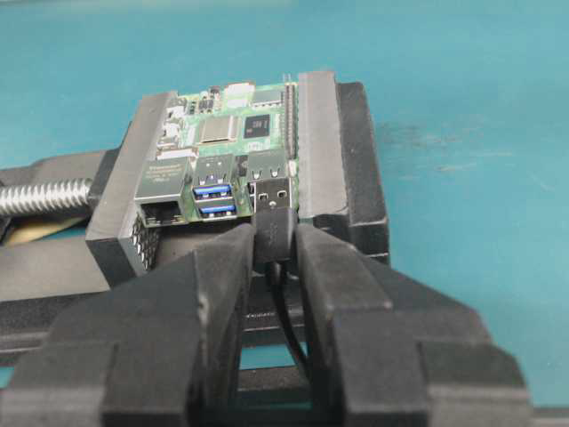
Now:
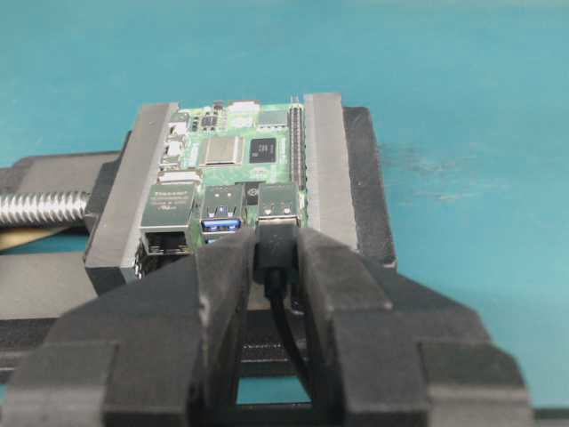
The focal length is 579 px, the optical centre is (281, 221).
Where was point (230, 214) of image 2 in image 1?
[220, 181]
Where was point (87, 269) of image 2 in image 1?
[88, 242]
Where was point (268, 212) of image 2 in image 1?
[256, 176]
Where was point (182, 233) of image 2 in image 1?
[176, 203]
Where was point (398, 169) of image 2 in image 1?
[400, 145]
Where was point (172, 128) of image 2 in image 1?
[170, 113]
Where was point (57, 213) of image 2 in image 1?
[64, 199]
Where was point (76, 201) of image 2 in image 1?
[81, 187]
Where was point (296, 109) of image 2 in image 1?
[289, 87]
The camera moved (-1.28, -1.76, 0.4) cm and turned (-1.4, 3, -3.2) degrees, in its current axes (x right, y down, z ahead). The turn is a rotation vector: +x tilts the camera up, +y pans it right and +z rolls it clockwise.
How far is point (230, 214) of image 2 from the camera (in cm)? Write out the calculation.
Same point in image 1: (220, 181)
Lens distortion: small
With the camera's turn undone = (220, 181) rotated by (1.4, -3, 3.2) degrees = (192, 162)
Shift in y = 162 - 214 = -52 px
Pixels from centre = 162 - 221 = -59 px
Depth = (focal length * move down - pixels from centre * move ahead) / shift = (579 * (-1.76) - (-59) * 0.4) / (-52) = (-1019.04 - (-23.6)) / (-52) = -995.44 / (-52) = 19.1 cm
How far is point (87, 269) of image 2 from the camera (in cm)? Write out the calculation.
Same point in image 1: (88, 242)
Lens distortion: small
With the camera's turn undone = (88, 242) rotated by (1.4, -3, 3.2) degrees = (53, 216)
Shift in y = 216 - 269 = -53 px
Pixels from centre = 216 - 221 = -5 px
Depth = (focal length * move down - pixels from centre * move ahead) / shift = (579 * (-1.76) - (-5) * 0.4) / (-53) = (-1019.04 - (-2)) / (-53) = -1017.04 / (-53) = 19.2 cm
